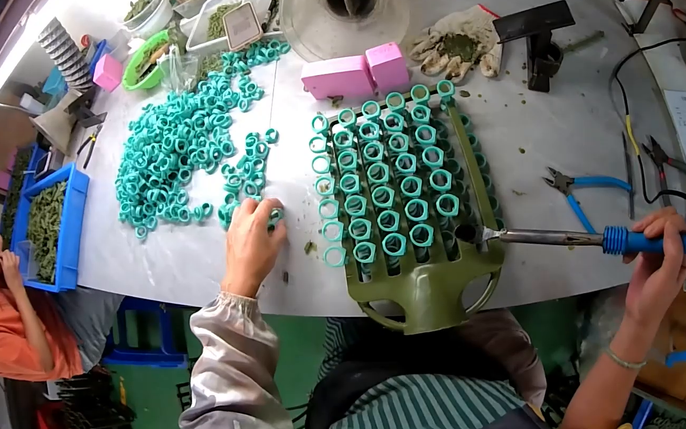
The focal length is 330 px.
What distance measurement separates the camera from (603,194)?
363mm

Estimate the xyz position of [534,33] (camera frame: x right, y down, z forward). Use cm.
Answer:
(31.1, -27.9, 39.2)

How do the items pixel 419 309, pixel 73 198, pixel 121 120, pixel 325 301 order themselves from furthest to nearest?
pixel 121 120
pixel 73 198
pixel 325 301
pixel 419 309

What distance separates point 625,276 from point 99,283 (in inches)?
41.43

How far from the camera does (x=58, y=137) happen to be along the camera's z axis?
70.3cm

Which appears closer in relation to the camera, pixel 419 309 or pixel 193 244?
pixel 419 309

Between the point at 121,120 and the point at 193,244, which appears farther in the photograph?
the point at 121,120

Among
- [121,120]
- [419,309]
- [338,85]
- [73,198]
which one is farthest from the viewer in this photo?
[121,120]

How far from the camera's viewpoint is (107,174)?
717 mm

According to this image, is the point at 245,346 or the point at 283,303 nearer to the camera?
the point at 245,346

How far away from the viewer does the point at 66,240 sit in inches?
25.36

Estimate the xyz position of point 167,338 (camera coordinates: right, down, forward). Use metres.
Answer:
(-0.737, 0.544, 1.173)

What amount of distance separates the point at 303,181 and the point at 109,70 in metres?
0.857

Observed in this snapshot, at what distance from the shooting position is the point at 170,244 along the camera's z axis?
0.584 meters

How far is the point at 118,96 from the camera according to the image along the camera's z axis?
827 millimetres

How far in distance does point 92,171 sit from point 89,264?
11.61 inches

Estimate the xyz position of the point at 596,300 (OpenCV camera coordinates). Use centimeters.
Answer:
(76.9, 27.7, 73.9)

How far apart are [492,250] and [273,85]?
0.500m

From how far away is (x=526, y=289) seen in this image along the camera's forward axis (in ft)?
1.246

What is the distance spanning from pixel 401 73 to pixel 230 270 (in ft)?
1.281

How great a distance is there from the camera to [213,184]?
0.587 meters

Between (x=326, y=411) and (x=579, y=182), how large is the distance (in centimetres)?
49.2

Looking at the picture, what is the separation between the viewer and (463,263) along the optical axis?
370 millimetres
